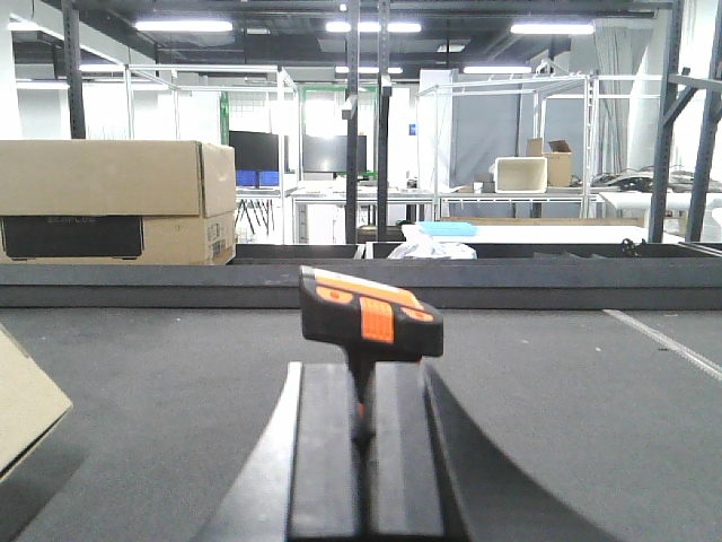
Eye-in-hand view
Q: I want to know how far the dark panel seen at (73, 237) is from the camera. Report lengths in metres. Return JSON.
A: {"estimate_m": 1.015}
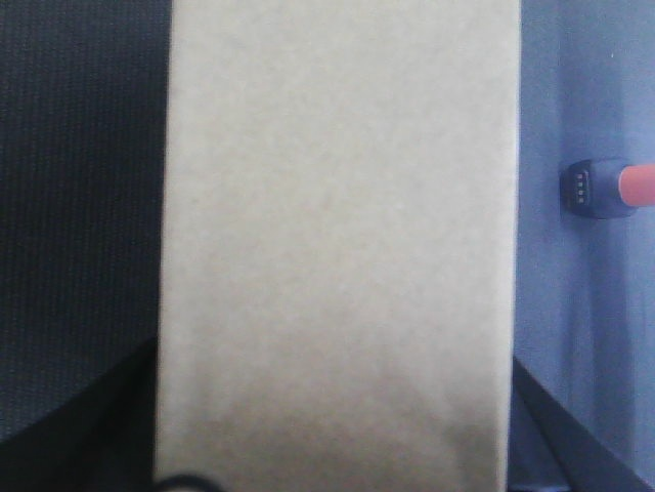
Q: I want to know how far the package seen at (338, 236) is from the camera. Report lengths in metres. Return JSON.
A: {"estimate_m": 0.072}
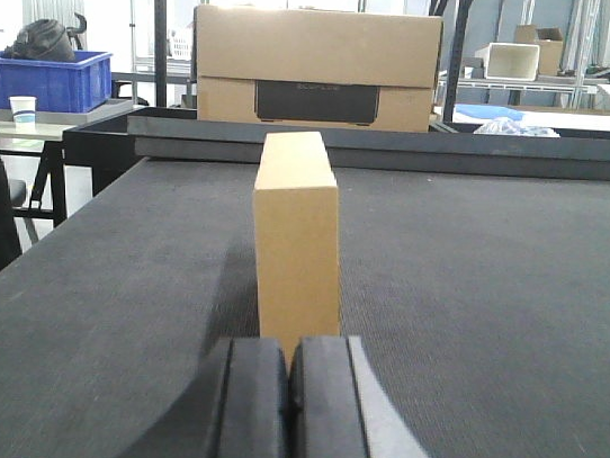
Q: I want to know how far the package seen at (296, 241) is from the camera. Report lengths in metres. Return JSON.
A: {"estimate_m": 0.345}
